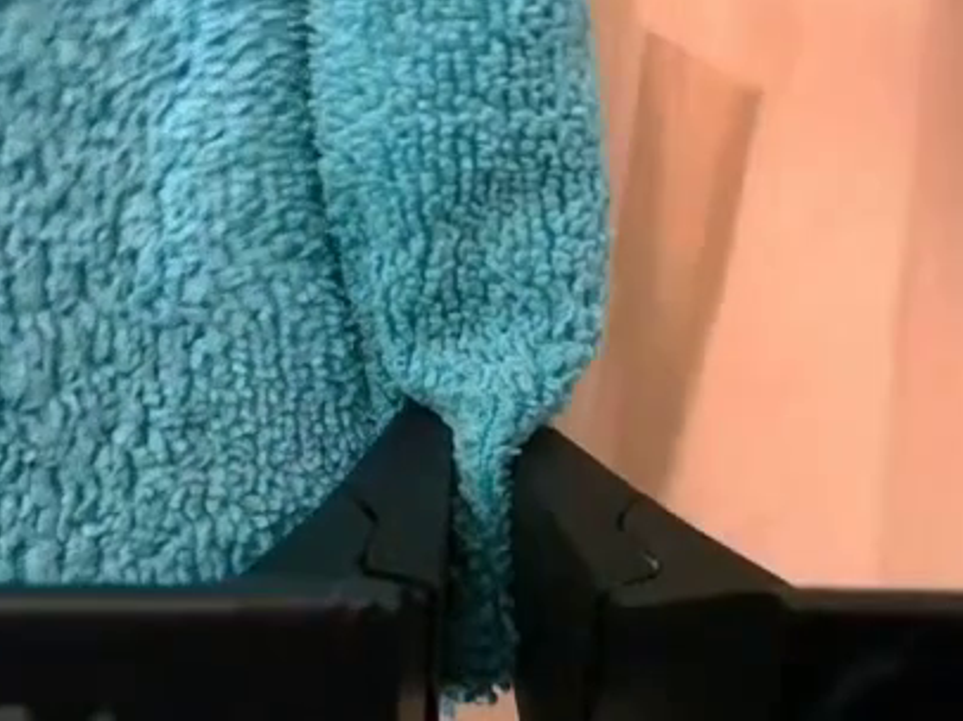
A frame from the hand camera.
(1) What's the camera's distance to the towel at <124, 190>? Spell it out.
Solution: ten centimetres
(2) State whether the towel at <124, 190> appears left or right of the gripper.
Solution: left
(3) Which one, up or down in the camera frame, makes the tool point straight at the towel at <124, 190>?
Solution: up
